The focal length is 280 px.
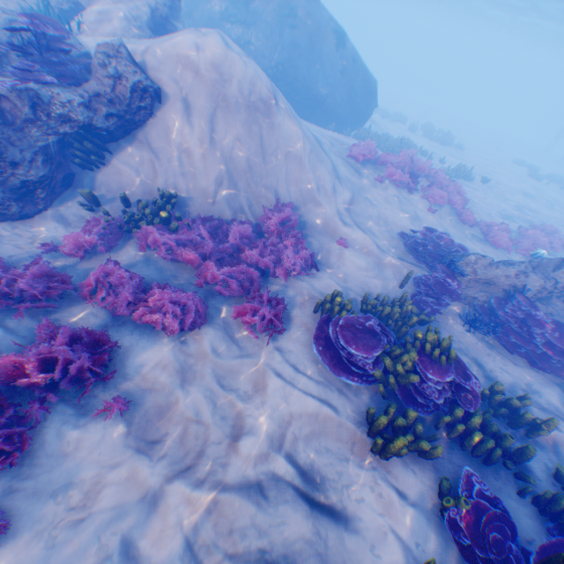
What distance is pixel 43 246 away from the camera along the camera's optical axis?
639 centimetres

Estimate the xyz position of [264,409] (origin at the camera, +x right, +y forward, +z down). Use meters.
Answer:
(-0.31, 5.02, 2.26)

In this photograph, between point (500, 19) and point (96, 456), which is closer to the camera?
point (96, 456)

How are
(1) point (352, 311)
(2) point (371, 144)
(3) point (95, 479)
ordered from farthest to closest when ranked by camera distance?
1. (2) point (371, 144)
2. (1) point (352, 311)
3. (3) point (95, 479)

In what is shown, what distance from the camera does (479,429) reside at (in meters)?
5.31

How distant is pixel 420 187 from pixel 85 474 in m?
14.8

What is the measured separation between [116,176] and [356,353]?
7.67m

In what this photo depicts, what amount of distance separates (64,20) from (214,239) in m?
10.6

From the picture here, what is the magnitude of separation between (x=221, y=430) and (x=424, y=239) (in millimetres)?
8956

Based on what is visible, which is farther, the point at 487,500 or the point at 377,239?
the point at 377,239

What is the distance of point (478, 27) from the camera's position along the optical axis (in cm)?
5131

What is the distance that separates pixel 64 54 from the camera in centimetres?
710

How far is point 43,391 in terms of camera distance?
13.7ft

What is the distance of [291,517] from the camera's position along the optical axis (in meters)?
3.95

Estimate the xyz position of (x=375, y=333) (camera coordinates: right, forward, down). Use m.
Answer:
(2.02, 6.08, 1.11)

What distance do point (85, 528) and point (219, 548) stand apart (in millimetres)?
1666

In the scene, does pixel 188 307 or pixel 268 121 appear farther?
pixel 268 121

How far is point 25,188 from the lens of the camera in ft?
21.6

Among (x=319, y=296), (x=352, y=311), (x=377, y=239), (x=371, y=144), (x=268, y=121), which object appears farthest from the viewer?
(x=371, y=144)

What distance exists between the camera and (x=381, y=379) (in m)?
5.83

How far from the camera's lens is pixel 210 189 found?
8.11 meters

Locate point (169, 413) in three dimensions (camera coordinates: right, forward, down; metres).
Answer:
(-1.82, 4.57, 2.14)

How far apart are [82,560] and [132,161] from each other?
8.07 m
